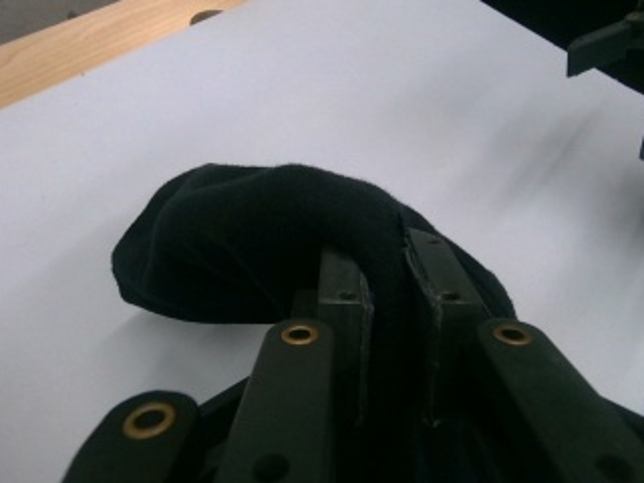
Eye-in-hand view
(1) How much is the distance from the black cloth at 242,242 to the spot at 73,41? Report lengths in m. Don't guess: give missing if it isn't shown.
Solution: About 0.400 m.
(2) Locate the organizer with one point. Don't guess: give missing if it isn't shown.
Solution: missing
